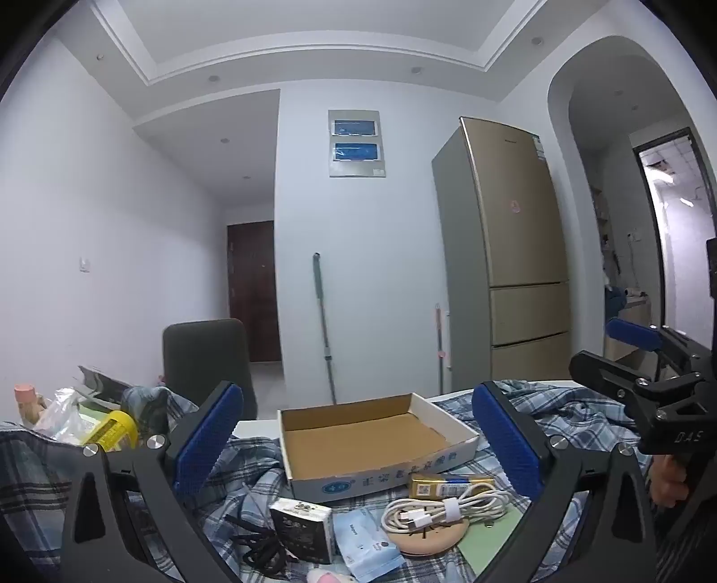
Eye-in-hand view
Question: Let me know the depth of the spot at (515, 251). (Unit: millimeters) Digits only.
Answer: 1052

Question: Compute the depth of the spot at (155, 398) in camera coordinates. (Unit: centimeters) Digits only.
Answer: 24.1

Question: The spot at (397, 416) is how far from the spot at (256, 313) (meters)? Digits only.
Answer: 3.853

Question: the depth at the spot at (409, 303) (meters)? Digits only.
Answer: 1.521

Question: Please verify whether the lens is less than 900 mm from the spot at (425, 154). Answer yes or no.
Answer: no

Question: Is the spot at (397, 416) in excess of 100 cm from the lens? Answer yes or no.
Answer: no

